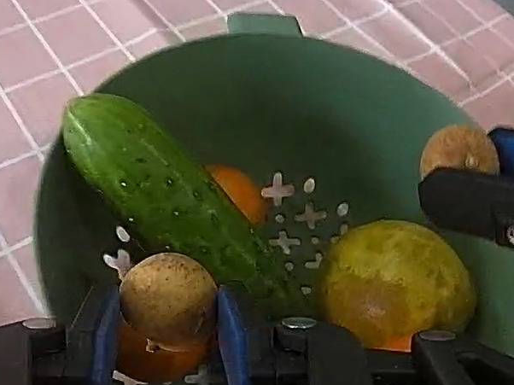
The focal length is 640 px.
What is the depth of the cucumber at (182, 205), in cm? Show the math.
Physical size ~ 3.4 cm
Opposite edges: (142, 242), (213, 178)
Size in the image = sqrt((213 - 142)**2 + (242 - 178)**2) = 96 px
Depth = focal length * physical size / size in the image = 640 * 3.4 / 96 = 22.7 cm
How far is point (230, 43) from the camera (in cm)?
27.3
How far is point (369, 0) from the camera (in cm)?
44.2
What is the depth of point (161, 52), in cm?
26.0
